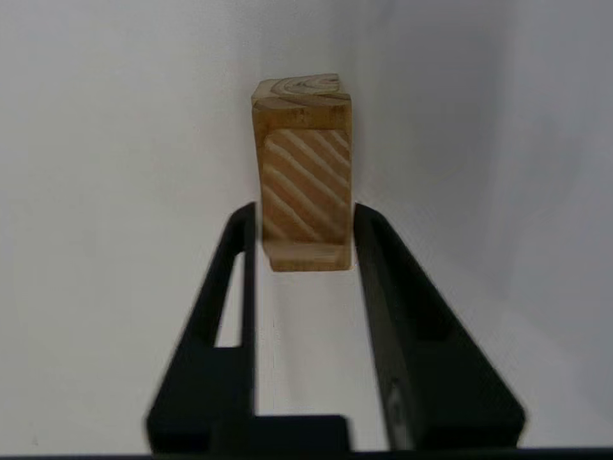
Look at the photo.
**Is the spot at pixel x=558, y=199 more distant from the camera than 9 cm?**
Yes

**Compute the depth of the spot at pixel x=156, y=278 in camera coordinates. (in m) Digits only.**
0.213

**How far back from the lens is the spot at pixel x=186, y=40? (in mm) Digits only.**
152

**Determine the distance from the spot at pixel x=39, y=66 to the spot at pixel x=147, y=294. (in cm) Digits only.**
12.0

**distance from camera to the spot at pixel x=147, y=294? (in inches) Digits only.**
8.6

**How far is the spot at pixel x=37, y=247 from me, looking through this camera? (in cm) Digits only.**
20.6

